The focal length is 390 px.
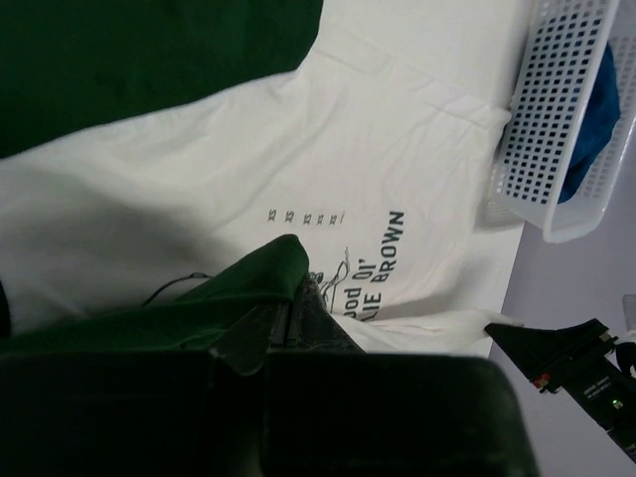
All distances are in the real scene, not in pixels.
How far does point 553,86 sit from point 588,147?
10.5cm

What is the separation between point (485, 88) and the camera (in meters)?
0.493

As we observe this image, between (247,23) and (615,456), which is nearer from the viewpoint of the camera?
(247,23)

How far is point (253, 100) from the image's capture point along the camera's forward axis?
29.1 cm

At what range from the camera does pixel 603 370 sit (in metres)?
0.410

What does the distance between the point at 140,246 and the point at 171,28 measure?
14.0cm

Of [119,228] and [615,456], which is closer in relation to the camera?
[119,228]

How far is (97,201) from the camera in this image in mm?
242

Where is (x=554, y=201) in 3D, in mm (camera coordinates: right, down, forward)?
(306, -52, 485)

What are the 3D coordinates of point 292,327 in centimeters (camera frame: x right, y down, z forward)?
(-0.4, 2.1, 9.5)

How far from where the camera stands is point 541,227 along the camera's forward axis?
510 mm

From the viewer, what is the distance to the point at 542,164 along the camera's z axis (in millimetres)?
498

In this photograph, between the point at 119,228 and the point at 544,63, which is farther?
the point at 544,63

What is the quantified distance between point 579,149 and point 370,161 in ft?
1.060

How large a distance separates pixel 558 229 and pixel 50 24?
1.992 feet

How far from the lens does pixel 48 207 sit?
0.740ft

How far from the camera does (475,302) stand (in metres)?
0.676

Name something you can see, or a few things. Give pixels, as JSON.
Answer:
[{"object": "green sleeve", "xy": [248, 283]}]
